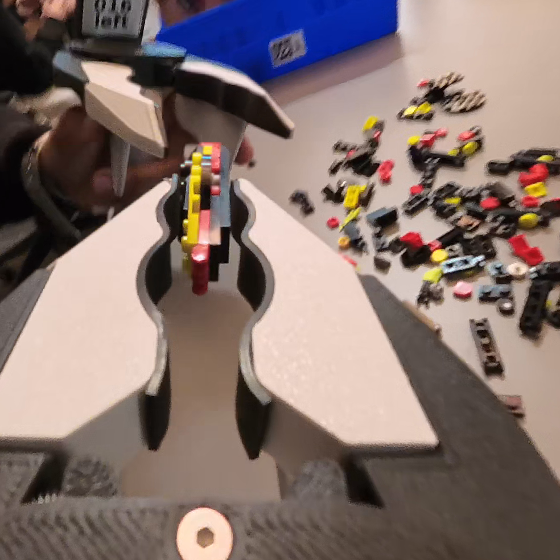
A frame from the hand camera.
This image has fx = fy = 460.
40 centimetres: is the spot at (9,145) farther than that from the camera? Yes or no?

no

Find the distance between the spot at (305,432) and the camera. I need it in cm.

7.1 centimetres

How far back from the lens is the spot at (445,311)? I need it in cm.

26.1 centimetres

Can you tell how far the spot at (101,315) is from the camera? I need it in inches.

3.2 inches

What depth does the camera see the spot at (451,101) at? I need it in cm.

39.4 centimetres

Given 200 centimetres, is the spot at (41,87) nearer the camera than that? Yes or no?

yes

